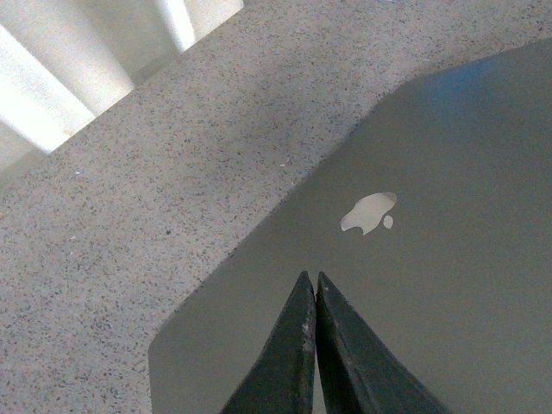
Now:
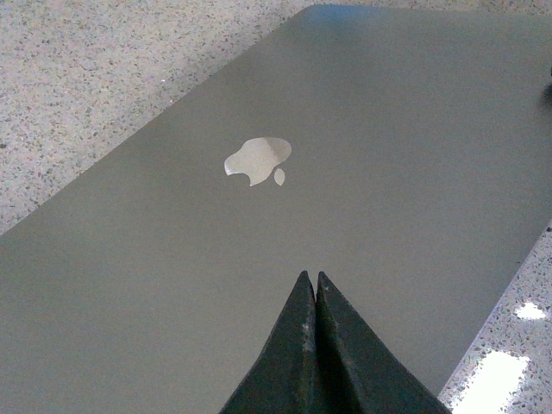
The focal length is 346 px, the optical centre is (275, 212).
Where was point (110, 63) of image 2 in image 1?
[238, 153]
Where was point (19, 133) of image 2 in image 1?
[178, 220]
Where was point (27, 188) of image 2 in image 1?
[190, 267]
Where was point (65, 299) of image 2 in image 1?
[236, 363]
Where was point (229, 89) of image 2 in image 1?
[342, 169]
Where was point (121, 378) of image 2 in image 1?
out of view
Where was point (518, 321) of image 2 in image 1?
out of view
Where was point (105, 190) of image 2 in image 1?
[252, 267]
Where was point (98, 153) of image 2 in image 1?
[240, 233]
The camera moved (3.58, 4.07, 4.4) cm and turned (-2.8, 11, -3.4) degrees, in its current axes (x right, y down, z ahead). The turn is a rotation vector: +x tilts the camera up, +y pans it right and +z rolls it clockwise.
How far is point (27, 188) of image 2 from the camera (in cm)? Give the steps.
Match in image 1: (190, 267)
Lens distortion: small
Without the rotation = (190, 267) rotated by (2.8, -11, 3.4) degrees = (113, 245)
Disparity in x = 113 − 27 = 86 px
Pixels from centre = 113 − 275 = -162 px
Depth = (focal length × move right − pixels from centre × move ahead) ÷ disparity = (346 × 3.58 − (-162) × 4.4) ÷ 86 = (1238.68 − (-712.8)) ÷ 86 = 1951.48 ÷ 86 = 22.7 cm
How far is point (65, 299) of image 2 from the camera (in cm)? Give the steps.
Match in image 1: (236, 363)
Lens distortion: small
Without the rotation = (236, 363) rotated by (2.8, -11, 3.4) degrees = (159, 345)
Disparity in x = 159 − 65 = 94 px
Pixels from centre = 159 − 275 = -116 px
Depth = (focal length × move right − pixels from centre × move ahead) ÷ disparity = (346 × 3.58 − (-116) × 4.4) ÷ 94 = (1238.68 − (-510.4)) ÷ 94 = 1749.08 ÷ 94 = 18.6 cm
